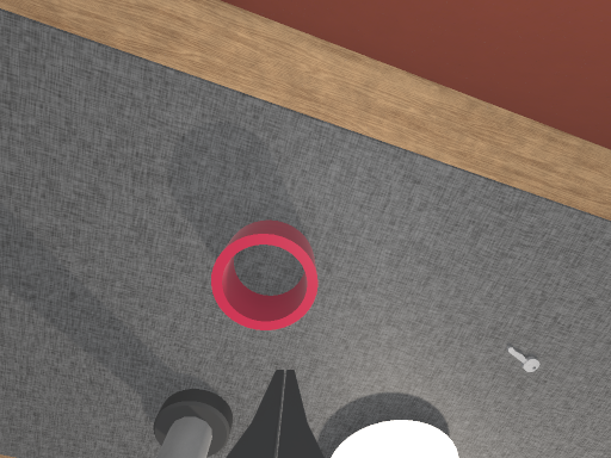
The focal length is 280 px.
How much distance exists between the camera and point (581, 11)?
46.7 centimetres

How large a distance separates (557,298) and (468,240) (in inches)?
5.37

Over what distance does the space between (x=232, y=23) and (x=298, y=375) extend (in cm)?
103.0

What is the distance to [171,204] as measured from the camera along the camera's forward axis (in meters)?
0.275

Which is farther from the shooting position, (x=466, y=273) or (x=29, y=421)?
(x=29, y=421)

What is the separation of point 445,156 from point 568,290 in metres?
0.817

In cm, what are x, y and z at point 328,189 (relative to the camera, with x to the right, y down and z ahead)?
(2.3, -4.0, 27.6)

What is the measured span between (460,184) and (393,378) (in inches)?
9.54

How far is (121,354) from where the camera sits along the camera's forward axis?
0.320 meters

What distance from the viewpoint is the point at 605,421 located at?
14.65 inches

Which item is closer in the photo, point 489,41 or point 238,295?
point 238,295

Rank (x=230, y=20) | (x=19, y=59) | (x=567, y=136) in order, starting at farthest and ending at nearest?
(x=567, y=136) → (x=230, y=20) → (x=19, y=59)

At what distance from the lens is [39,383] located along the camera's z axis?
0.327 meters

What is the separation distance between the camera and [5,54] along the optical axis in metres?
0.236

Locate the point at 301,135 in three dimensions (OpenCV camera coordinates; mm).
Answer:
(-4, -88, 261)

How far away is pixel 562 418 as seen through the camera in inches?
14.49

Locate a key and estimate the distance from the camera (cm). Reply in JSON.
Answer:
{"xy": [526, 363], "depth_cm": 33.7}

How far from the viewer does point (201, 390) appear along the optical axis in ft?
1.100
